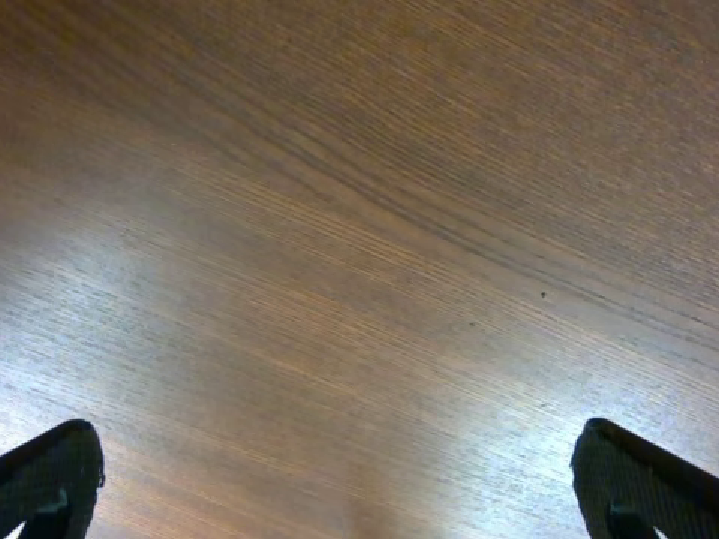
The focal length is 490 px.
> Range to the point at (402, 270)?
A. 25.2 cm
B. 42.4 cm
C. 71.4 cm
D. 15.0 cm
A
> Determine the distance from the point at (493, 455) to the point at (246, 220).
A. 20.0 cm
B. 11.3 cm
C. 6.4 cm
A
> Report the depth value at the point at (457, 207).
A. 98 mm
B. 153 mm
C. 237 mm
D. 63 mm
C
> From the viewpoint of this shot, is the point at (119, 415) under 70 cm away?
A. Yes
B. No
A
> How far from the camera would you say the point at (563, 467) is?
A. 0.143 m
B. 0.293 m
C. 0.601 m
B
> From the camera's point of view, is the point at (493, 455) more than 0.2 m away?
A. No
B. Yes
B
